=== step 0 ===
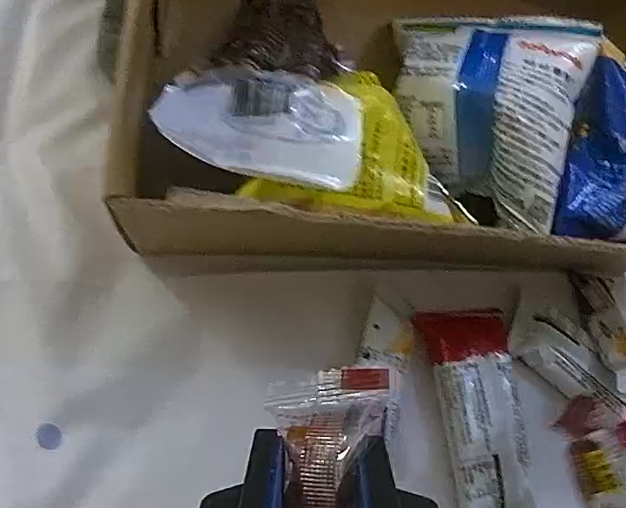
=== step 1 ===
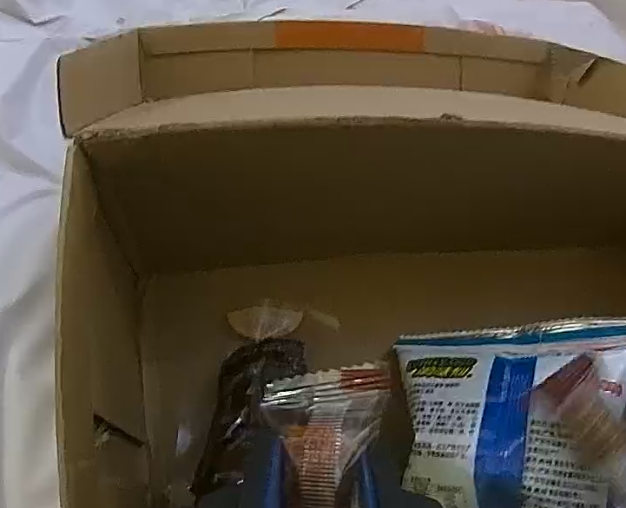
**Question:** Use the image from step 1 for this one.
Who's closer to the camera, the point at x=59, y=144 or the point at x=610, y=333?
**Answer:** The point at x=610, y=333

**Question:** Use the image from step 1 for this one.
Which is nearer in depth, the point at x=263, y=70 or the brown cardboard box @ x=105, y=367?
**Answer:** The brown cardboard box @ x=105, y=367

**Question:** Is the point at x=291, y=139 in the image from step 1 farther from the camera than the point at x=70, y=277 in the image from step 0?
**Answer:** No

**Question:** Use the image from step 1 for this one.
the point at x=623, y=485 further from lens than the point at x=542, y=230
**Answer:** No

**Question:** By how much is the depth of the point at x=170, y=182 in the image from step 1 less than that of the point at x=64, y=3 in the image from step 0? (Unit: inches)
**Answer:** 3.1 inches

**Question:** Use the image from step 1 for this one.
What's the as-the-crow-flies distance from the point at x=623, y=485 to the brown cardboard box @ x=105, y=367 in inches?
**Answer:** 7.2 inches

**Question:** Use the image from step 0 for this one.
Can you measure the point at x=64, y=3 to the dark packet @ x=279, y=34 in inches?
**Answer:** 5.9 inches

